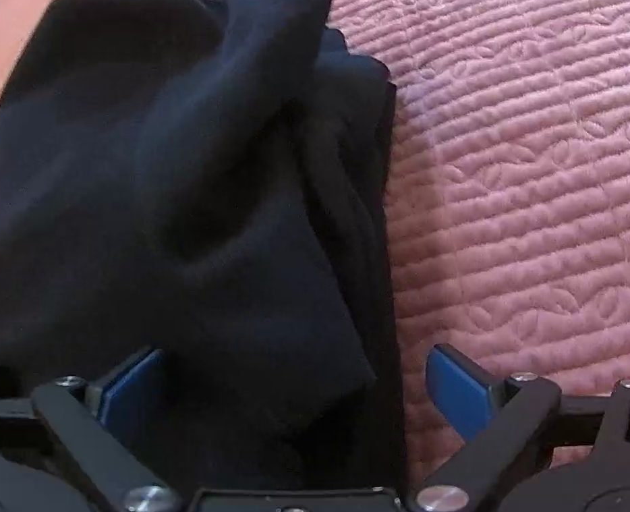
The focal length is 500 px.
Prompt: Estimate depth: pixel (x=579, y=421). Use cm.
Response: 8.3 cm

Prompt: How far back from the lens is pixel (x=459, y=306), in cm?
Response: 18.1 cm

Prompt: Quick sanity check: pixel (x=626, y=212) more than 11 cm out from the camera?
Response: yes

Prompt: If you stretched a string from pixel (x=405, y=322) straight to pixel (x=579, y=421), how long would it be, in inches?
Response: 4.1 in

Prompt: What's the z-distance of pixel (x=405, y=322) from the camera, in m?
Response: 0.186 m

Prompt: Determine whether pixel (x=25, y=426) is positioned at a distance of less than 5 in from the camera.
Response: yes

